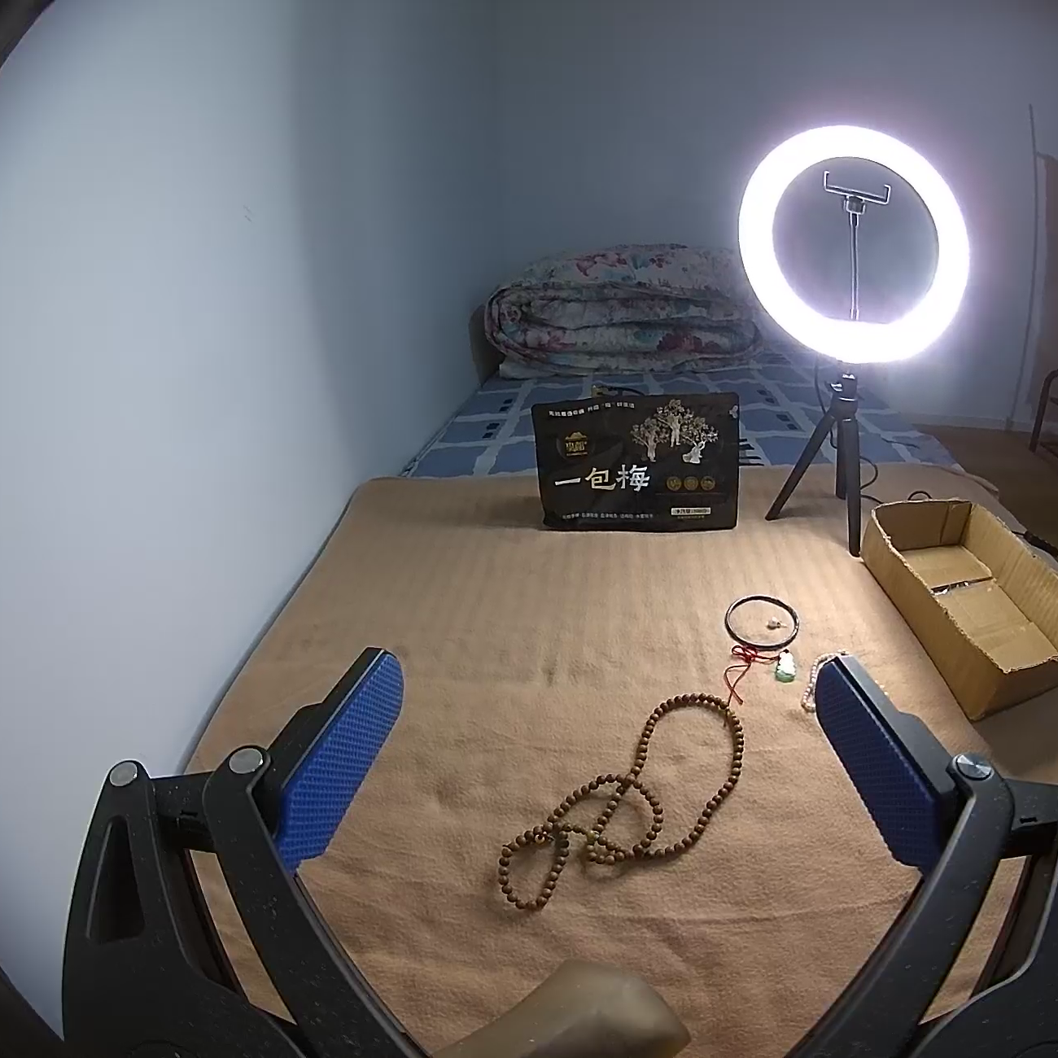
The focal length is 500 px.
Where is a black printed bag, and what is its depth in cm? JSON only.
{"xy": [639, 465], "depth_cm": 58.0}
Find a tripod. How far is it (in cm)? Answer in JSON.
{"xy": [852, 245], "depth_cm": 41.8}
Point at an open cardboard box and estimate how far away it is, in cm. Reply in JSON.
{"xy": [977, 603], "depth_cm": 42.0}
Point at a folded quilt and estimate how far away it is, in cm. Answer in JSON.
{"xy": [627, 314], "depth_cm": 118.8}
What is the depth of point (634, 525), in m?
0.60
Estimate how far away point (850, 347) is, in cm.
47.4
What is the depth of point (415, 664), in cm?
41.6
